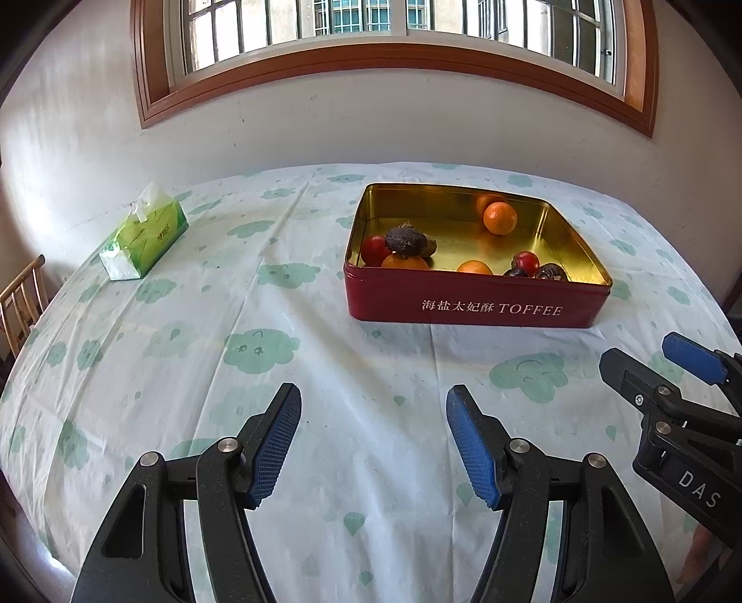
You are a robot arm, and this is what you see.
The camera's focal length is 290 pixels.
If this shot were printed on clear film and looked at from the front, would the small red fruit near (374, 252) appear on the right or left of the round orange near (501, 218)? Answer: left
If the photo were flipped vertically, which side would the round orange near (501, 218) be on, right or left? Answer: right
